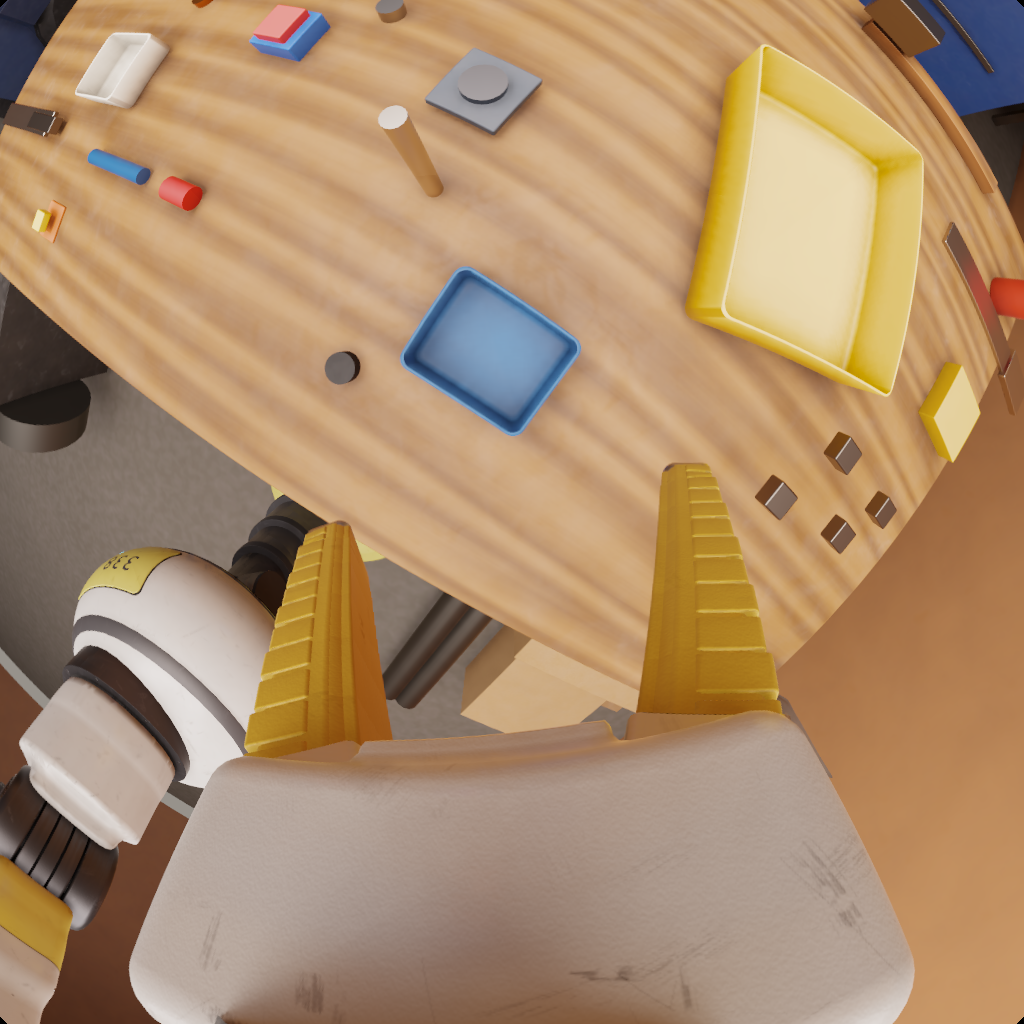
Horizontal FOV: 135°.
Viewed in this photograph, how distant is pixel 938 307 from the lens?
296mm

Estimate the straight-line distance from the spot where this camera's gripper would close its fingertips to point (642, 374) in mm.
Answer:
247

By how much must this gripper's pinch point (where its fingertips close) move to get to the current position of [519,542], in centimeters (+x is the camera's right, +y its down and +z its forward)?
(0.9, 2.5, 24.5)

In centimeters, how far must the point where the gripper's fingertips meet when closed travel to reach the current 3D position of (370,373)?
24.8

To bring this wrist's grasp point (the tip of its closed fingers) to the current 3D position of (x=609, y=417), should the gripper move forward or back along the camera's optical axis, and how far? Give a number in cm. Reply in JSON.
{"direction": "forward", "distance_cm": 19.6}

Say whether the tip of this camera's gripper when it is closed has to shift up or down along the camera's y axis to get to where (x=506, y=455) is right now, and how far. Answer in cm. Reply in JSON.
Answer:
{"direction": "up", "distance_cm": 5.4}

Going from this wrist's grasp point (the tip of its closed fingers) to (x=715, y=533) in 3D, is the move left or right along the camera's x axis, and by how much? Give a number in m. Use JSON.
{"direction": "right", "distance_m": 0.054}

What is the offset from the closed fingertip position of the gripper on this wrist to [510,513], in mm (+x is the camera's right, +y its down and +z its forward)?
(0, -3, 233)

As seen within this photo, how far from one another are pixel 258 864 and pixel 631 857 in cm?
4.1

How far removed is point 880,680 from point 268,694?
1532 millimetres

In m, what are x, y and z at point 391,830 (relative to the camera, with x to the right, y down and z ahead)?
(-0.013, 0.035, 0.037)

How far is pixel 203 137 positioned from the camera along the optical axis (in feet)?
0.766

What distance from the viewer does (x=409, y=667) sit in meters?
1.388

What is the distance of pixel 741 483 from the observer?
15.35 inches

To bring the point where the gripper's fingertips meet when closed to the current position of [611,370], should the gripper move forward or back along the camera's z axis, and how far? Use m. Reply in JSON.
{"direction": "forward", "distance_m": 0.180}

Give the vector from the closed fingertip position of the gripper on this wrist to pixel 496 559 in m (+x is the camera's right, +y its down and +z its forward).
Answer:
(-0.013, 0.042, 0.253)

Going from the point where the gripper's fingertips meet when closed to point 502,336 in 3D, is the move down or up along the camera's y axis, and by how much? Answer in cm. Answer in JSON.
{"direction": "up", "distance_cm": 14.8}

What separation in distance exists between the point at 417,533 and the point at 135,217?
1.578 feet

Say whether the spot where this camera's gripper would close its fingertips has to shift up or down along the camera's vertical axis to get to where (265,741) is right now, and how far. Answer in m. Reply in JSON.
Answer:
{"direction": "down", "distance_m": 0.037}

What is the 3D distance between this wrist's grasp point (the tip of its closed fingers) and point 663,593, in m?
0.087
